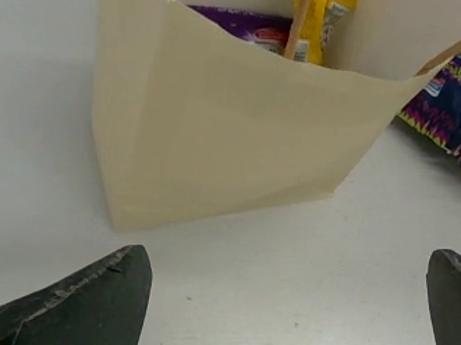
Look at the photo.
What forward advance puts the fingertips level with the bag at 212,124, in centimetres? Number only.
=> 15.4
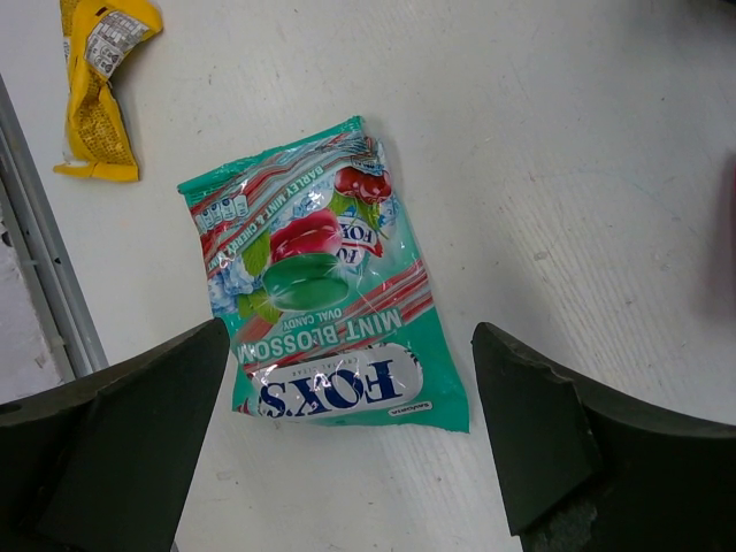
What forward advance puts the fingertips level with the bag at 317,282, in centimetres? Number only.
=> 6.9
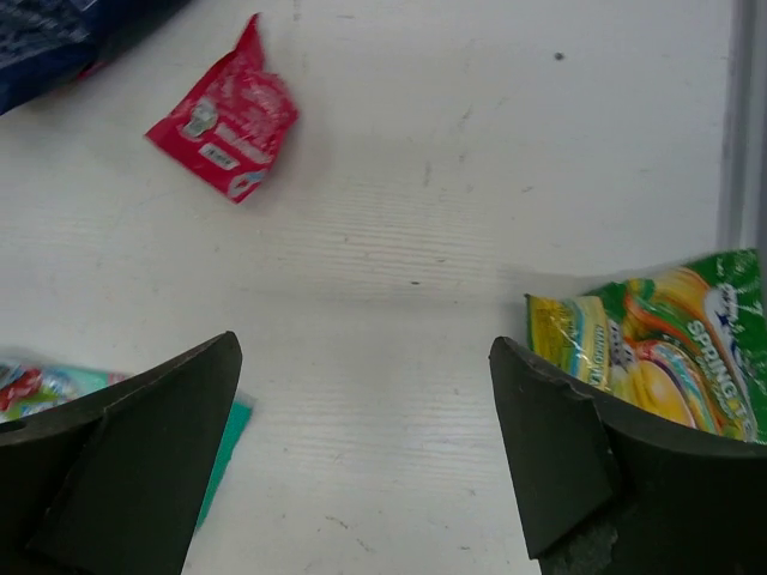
What forward advance puts the fingertips level with the dark blue-purple bag at 54,41, in centimetres? Number only.
=> 18.5
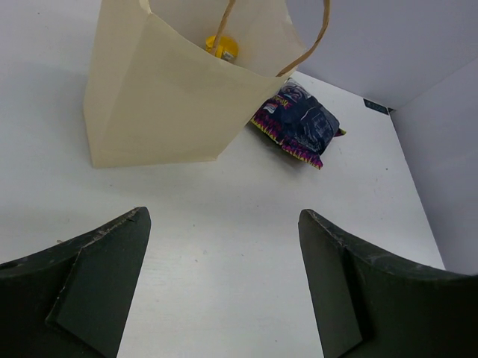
What forward advance puts the fingertips level with the bag at 165,102, in centimetres? Number only.
=> 19.8
